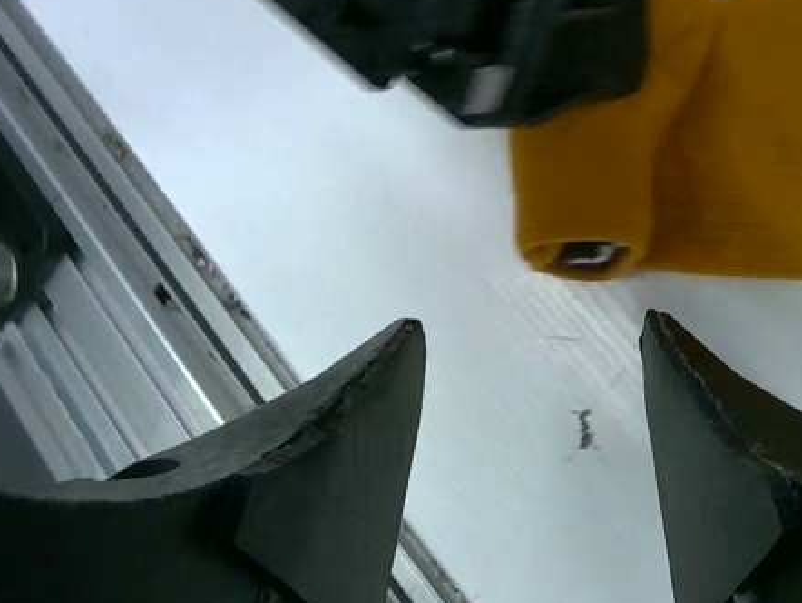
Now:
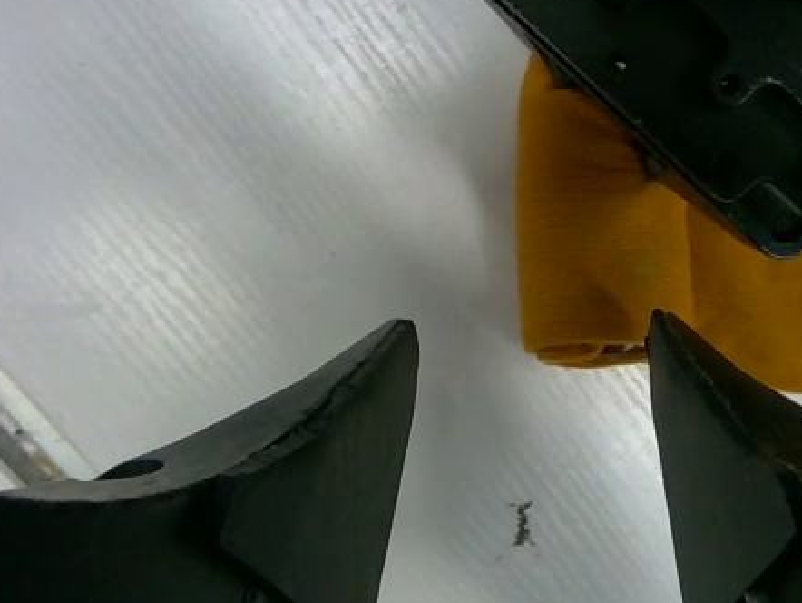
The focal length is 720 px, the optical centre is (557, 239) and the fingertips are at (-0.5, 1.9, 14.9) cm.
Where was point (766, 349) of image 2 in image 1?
[776, 239]
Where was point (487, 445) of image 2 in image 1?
[549, 358]
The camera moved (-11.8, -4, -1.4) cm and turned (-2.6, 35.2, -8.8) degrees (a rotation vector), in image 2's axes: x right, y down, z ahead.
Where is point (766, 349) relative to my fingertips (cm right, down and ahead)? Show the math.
Same point in image 1: (776, 239)
Lens distortion: small
Corrected for the turn = (776, 239) rotated by (2.6, -35.2, 8.8) degrees = (321, 204)
Disparity in x = 321 - 766 = -445 px
Pixels from centre = 321 - 557 = -236 px
Depth = (focal length * move right - pixels from centre * move ahead) / disparity = (720 * (-11.8) - (-236) * (-1.4)) / (-445) = (-8496 - 330.4) / (-445) = -8826.4 / (-445) = 19.8 cm
Right of the camera = (x - centre x) * depth / focal length = (766 - 557) * 19.8 / 720 = 5.7 cm
Down from the camera = (y - centre y) * depth / focal length = (349 - 239) * 19.8 / 720 = 3.0 cm
Offset = (right, down, depth) - fingertips = (5.7, 3.0, 19.8) - (-0.5, 1.9, 14.9) = (6.2, 1.1, 4.9) cm
Is that point where the fingertips would close? no
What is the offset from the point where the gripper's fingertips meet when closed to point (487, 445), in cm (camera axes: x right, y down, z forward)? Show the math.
Same point in image 1: (549, 358)
Lens distortion: small
Corrected for the turn = (549, 358) rotated by (2.6, -35.2, 8.8) degrees = (19, 305)
Disparity in x = 19 - 487 = -468 px
Pixels from centre = 19 - 557 = -538 px
Depth = (focal length * move right - pixels from centre * move ahead) / disparity = (720 * (-11.8) - (-538) * (-1.4)) / (-468) = (-8496 - 753.2) / (-468) = -9249.2 / (-468) = 19.8 cm
Right of the camera = (x - centre x) * depth / focal length = (487 - 557) * 19.8 / 720 = -1.9 cm
Down from the camera = (y - centre y) * depth / focal length = (445 - 239) * 19.8 / 720 = 5.7 cm
Offset = (right, down, depth) - fingertips = (-1.9, 5.7, 19.8) - (-0.5, 1.9, 14.9) = (-1.4, 3.8, 4.9) cm
Is that point where the fingertips would close? no
